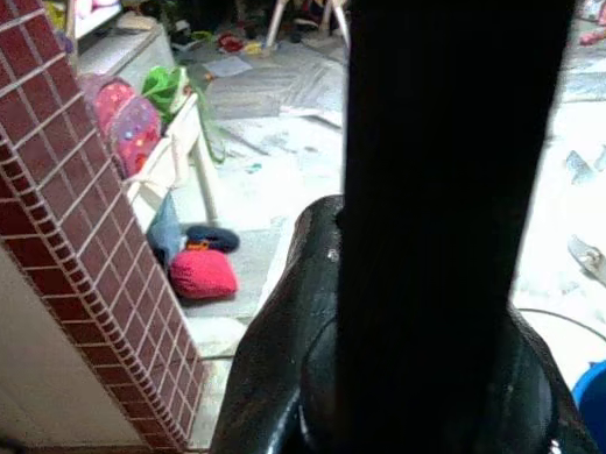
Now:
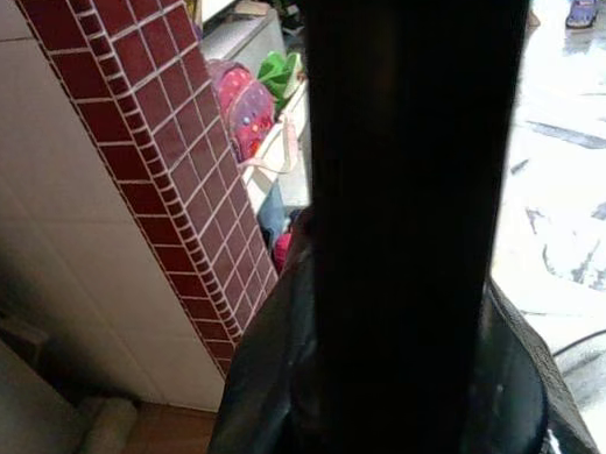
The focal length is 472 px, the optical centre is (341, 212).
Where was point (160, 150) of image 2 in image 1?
[25, 166]
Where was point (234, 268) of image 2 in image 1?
[122, 287]
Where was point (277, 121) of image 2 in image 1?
[164, 136]
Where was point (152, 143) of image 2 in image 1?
[14, 158]
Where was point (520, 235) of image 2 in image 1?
hidden
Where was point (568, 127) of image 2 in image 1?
hidden
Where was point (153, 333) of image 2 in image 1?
[32, 367]
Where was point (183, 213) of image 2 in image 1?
[57, 231]
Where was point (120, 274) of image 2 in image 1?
out of view
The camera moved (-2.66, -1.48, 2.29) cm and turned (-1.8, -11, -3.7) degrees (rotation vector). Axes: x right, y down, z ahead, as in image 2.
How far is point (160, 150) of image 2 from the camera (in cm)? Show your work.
Match in image 1: (25, 166)
Lens distortion: small
Without the rotation = (25, 166) rotated by (1.8, 11, 3.7) degrees = (145, 141)
Disparity in x = 145 − 160 = -15 px
Pixels from centre = 145 − 341 = -196 px
Depth = (focal length × move right − pixels from centre × move ahead) / disparity = (472 × (-2.66) − (-196) × 2.29) / (-15) = (-1255.52 − (-448.84)) / (-15) = -806.68 / (-15) = 53.8 cm
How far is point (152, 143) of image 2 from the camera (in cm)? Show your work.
Match in image 1: (14, 158)
Lens distortion: small
Without the rotation = (14, 158) rotated by (1.8, 11, 3.7) degrees = (137, 133)
Disparity in x = 137 − 152 = -15 px
Pixels from centre = 137 − 341 = -204 px
Depth = (focal length × move right − pixels from centre × move ahead) / disparity = (472 × (-2.66) − (-204) × 2.29) / (-15) = (-1255.52 − (-467.16)) / (-15) = -788.36 / (-15) = 52.6 cm
